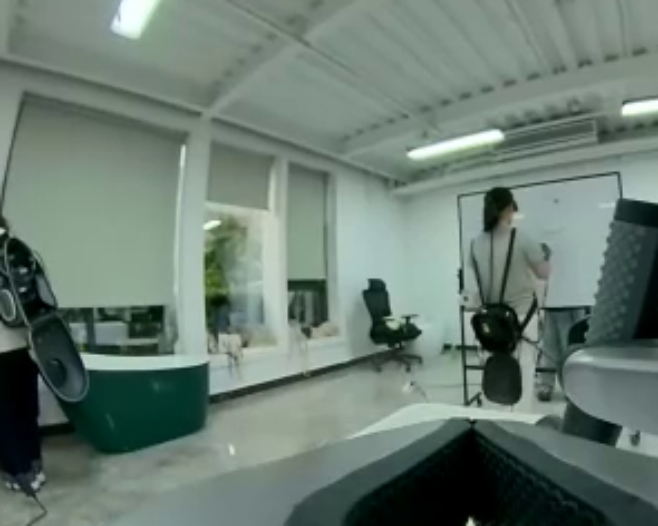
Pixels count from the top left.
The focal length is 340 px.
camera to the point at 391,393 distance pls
3.22m
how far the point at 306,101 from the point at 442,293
3.05m
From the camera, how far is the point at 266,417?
2.83m
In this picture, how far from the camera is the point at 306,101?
3.34m
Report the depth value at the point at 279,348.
3.80m
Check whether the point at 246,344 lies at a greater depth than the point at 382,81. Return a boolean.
true
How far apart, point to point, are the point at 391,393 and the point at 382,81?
2.98m
